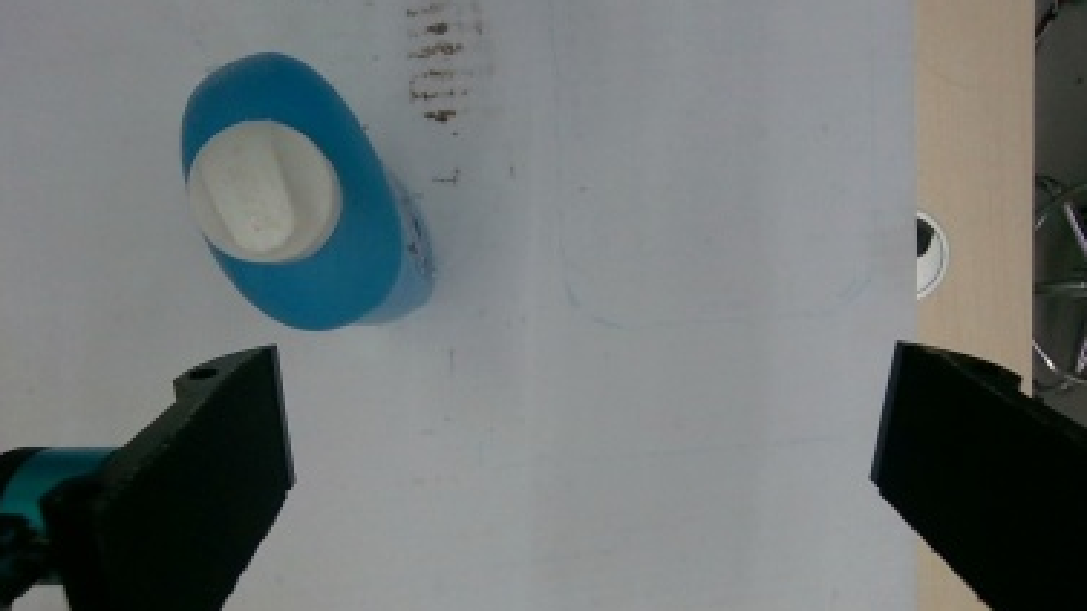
Which direction, left or right, would a camera pan that heads away from the white cap at (263, 191)? Right.
Assuming x increases rightward, does the white cap at (263, 191) have a larger x-coordinate than the image's centre pixel? No.
